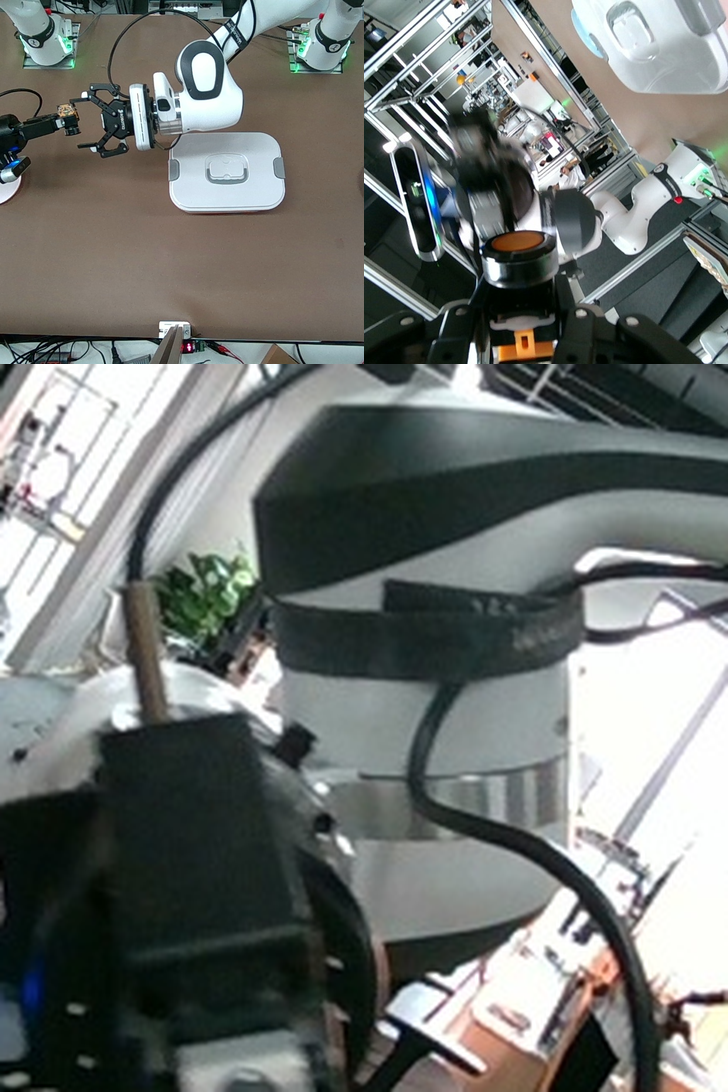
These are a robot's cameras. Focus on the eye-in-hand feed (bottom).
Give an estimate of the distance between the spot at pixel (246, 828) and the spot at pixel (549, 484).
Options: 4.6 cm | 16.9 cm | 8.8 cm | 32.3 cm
16.9 cm
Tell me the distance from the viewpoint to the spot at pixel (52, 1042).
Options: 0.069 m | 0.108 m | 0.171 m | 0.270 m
0.270 m
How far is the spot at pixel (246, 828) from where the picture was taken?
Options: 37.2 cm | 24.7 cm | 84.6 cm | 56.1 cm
24.7 cm
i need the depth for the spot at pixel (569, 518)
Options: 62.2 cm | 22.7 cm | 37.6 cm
37.6 cm
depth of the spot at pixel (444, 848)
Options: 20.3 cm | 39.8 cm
39.8 cm
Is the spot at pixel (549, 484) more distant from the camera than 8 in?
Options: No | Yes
Yes
